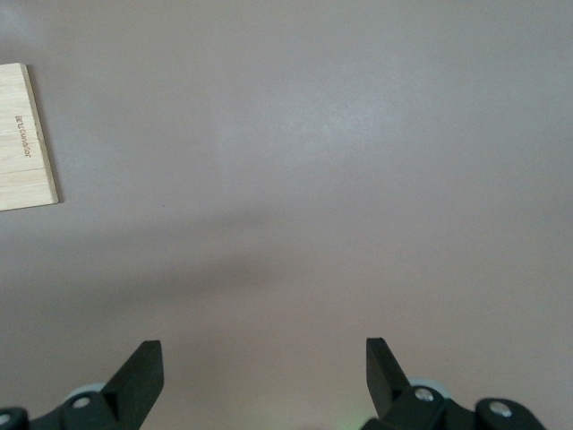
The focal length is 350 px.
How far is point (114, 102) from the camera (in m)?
0.596
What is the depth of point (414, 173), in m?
0.628
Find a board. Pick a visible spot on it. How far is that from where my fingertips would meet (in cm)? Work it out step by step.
Where the fingertips would meet: at (265, 342), depth: about 16.4 cm
Board: at (27, 178), depth: about 59.6 cm
Forward = object depth - fingertip depth = 59.6 - 16.4 = 43.2 cm
Right of the fingertips: about -44.3 cm
Down from the fingertips: about -12.5 cm
Total distance = sqrt(forward^2 + right^2 + down^2) = sqrt(43.2^2 + (-44.3)^2 + (-12.5)^2) = 63.1 cm
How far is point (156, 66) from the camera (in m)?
0.589
